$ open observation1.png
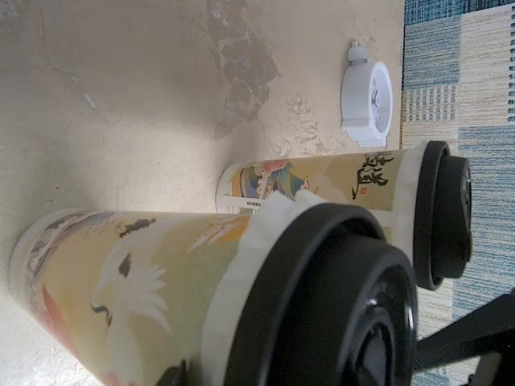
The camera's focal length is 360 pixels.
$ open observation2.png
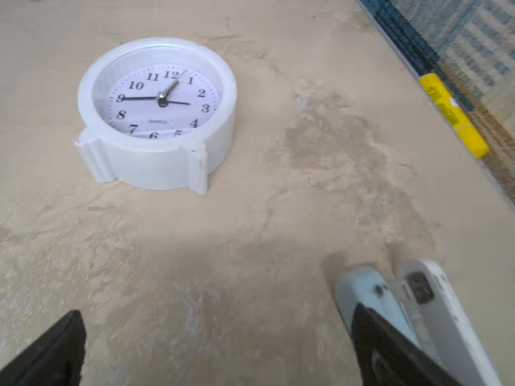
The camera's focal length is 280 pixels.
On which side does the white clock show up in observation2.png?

left

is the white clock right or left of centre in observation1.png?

right

